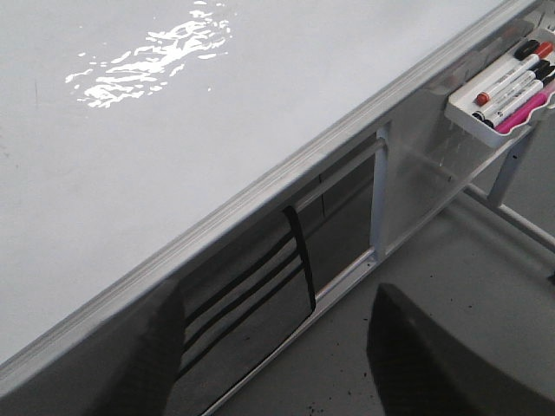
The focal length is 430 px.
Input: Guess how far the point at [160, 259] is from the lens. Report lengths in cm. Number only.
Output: 29.8
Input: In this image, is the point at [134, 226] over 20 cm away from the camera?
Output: yes
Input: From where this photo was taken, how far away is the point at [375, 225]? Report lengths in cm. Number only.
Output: 63.5
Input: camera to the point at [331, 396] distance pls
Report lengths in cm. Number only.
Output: 98.2
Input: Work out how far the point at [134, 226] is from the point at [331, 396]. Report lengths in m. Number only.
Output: 0.853
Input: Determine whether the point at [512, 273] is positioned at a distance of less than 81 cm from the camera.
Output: no
